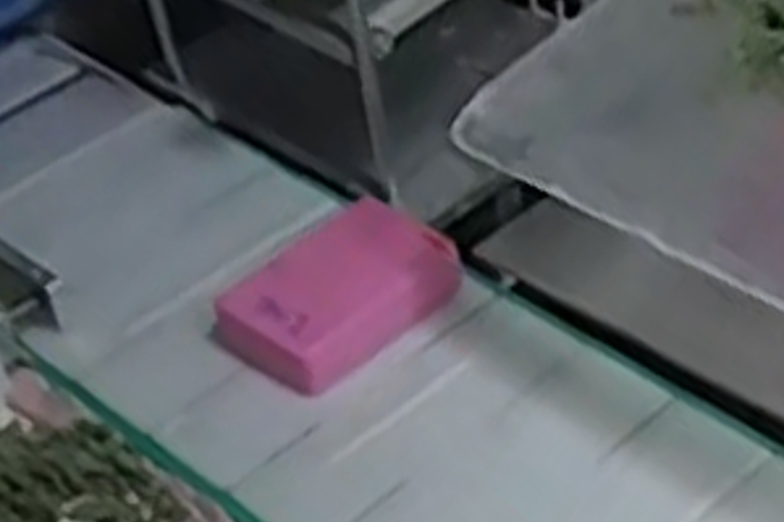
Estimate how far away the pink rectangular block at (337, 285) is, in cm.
54.0
